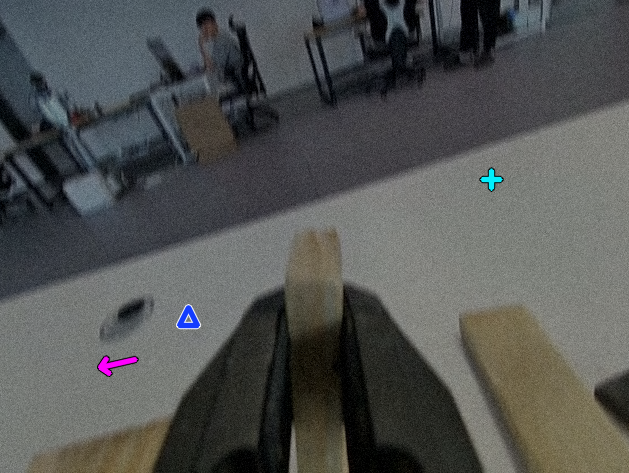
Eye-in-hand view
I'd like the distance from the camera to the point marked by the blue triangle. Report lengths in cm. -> 32.4
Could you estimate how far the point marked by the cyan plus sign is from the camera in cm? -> 35.2
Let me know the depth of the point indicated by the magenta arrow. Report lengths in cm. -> 30.5
